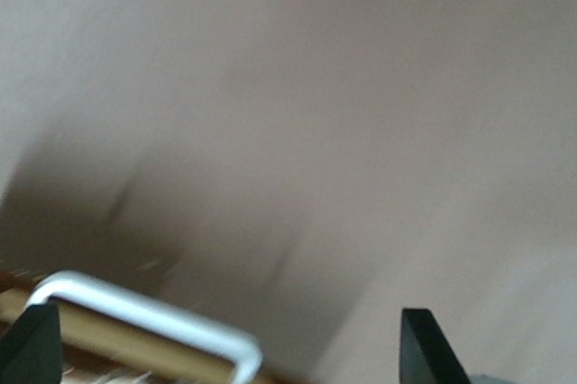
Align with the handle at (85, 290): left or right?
left
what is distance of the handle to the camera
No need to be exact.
16 in
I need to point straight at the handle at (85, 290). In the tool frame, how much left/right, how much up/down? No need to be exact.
left by 5 in and down by 4 in
